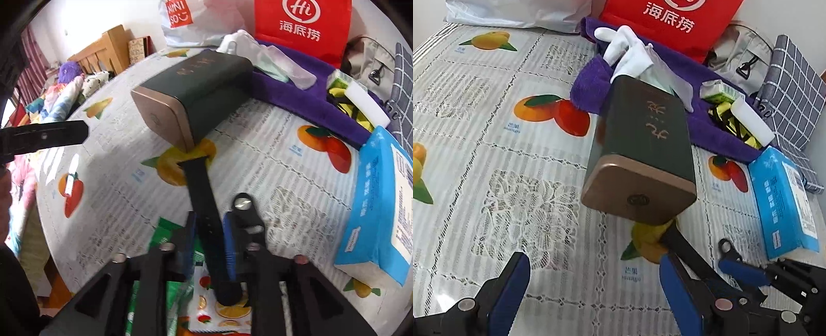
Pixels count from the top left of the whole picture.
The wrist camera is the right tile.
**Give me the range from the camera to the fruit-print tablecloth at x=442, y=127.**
7.2 in.

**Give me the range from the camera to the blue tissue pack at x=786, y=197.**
10.3 in.

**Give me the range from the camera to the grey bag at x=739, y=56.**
17.7 in.

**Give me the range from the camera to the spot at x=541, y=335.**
5.0 in.

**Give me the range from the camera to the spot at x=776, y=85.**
15.8 in.

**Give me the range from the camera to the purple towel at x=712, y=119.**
14.4 in.

